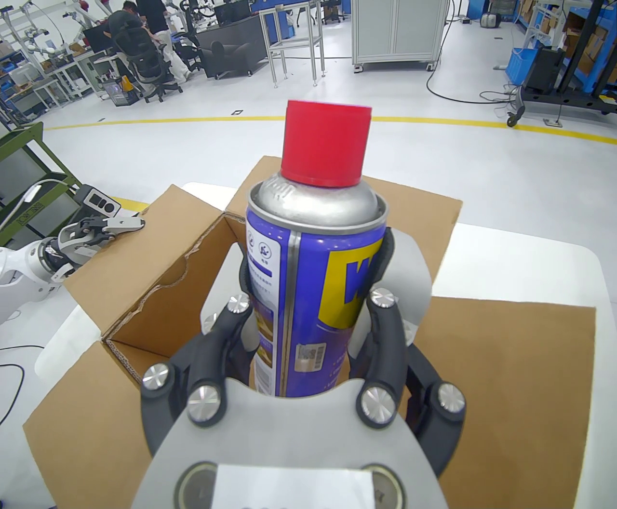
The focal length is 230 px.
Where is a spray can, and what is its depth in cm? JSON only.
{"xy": [315, 223], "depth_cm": 8.3}
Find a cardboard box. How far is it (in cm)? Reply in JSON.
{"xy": [103, 465], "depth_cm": 18.8}
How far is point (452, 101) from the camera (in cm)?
202.0
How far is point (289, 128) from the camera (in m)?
0.084
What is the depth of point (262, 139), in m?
2.117
